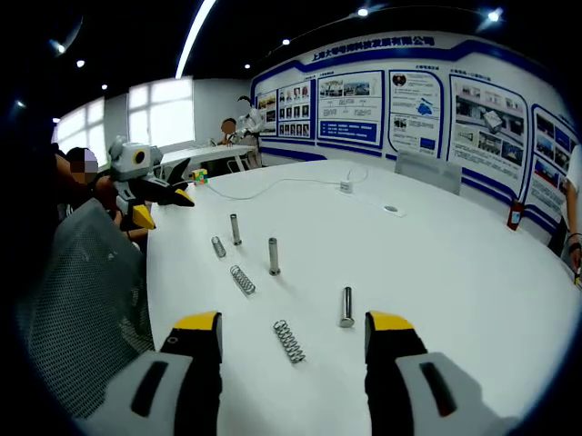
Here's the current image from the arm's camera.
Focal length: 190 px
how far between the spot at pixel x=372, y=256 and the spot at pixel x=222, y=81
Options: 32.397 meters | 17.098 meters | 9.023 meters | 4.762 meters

4.762 meters

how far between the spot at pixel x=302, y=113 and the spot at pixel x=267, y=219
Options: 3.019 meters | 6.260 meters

3.019 meters

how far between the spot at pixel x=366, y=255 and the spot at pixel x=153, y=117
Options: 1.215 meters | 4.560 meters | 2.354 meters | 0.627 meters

4.560 meters

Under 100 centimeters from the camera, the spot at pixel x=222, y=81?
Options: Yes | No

No

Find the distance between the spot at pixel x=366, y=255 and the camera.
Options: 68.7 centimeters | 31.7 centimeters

31.7 centimeters

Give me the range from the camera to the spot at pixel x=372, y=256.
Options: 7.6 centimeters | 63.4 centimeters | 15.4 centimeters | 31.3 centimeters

31.3 centimeters

